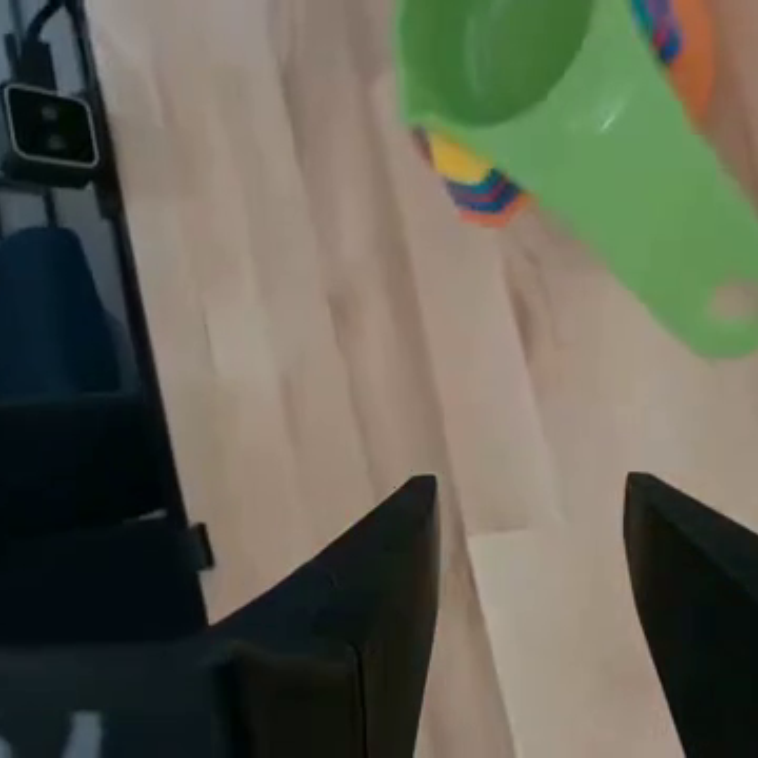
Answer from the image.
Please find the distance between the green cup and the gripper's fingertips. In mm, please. 106 millimeters.
